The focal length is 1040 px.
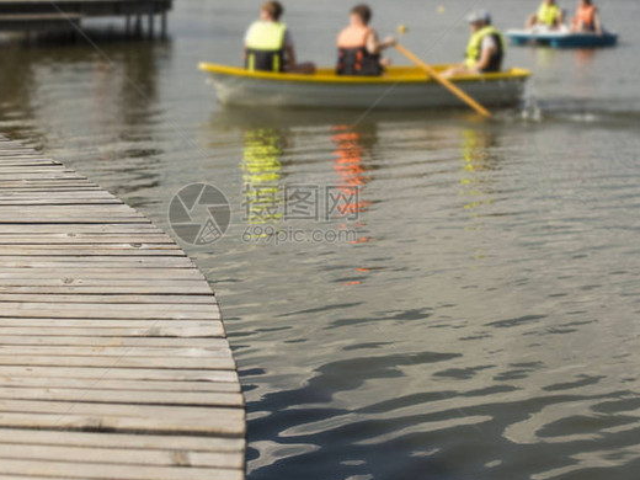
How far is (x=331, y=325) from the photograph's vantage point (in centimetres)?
581

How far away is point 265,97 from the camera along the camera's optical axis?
13.6 meters

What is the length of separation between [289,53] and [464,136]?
2.77 metres

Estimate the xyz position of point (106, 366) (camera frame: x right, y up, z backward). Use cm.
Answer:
(-70, -42, -340)

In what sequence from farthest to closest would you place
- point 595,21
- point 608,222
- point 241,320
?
point 595,21
point 608,222
point 241,320

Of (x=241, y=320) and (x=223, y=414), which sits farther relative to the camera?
(x=241, y=320)

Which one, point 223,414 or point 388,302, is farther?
point 388,302

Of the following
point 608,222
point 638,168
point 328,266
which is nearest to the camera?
point 328,266

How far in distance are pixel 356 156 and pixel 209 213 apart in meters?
3.00

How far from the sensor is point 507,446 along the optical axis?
14.8ft

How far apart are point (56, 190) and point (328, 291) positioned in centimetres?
175

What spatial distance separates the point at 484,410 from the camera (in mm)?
4844

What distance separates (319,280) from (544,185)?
375 centimetres

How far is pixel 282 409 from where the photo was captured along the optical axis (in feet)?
15.7

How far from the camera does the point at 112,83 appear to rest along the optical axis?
1700 cm

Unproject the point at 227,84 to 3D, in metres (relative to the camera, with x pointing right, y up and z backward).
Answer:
(-1.23, 2.06, -13.64)

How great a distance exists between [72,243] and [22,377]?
1.63 metres

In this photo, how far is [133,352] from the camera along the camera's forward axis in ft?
11.6

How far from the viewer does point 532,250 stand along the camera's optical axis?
732 centimetres

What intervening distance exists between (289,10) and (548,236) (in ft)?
116

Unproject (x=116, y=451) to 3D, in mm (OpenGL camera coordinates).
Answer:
(-565, -586, -2871)

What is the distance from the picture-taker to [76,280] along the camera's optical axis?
4.29 metres

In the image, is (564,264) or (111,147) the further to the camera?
(111,147)
